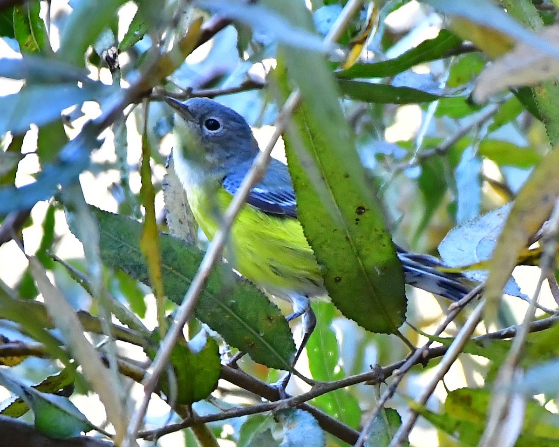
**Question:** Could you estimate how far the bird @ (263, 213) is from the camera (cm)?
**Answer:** 38.5 centimetres

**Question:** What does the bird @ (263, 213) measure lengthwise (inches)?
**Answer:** 4.6 inches

